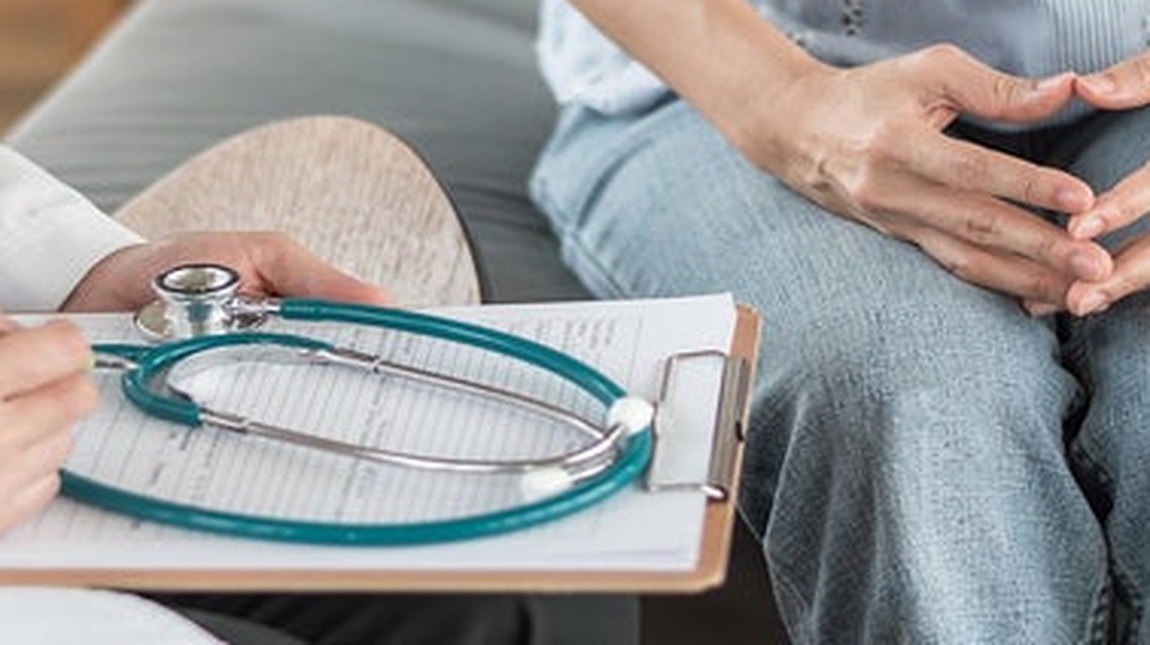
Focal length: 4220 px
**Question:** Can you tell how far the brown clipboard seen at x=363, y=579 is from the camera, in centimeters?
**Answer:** Approx. 118.6 cm.

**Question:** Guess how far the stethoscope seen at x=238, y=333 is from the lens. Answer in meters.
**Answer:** Approx. 1.306 m.

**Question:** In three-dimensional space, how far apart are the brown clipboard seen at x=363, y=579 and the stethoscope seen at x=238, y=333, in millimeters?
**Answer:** Approx. 143 mm.

